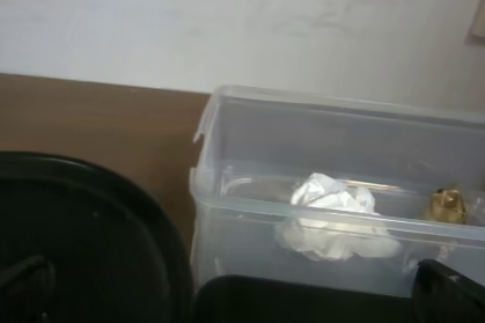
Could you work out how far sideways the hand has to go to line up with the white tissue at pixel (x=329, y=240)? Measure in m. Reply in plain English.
The lateral offset of the white tissue at pixel (x=329, y=240) from the gripper fingertips is 0.059 metres right.
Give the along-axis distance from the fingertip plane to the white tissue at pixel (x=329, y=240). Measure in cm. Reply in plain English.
Depth-wise, along the approach, the white tissue at pixel (x=329, y=240) lies in front of the fingers by 11.3 centimetres.
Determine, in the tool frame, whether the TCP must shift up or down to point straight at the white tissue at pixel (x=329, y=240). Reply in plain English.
For pointing at the white tissue at pixel (x=329, y=240), the required vertical shift in gripper coordinates is down.
